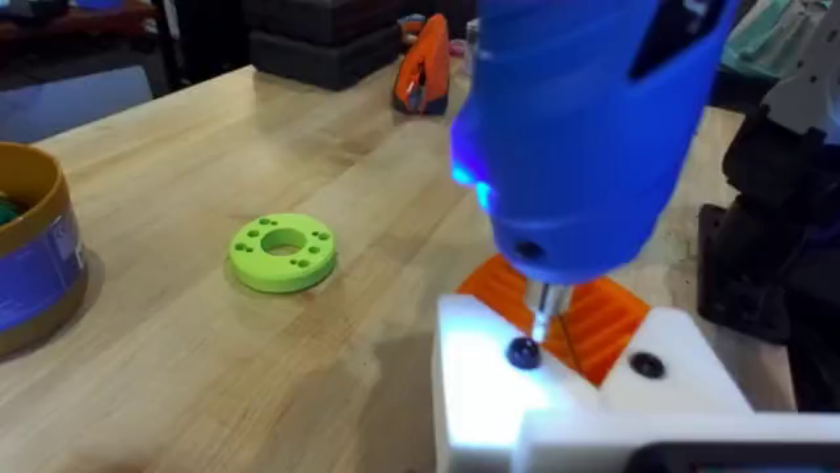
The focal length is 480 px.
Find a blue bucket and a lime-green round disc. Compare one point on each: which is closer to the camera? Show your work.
Blue bucket: at (32, 263), depth: about 29.6 cm
Lime-green round disc: at (284, 250), depth: about 42.9 cm
Depths: 29.6 < 42.9
Closer to the camera: blue bucket
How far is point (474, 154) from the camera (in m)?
0.12
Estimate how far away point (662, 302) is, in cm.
42.6
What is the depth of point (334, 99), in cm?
71.2
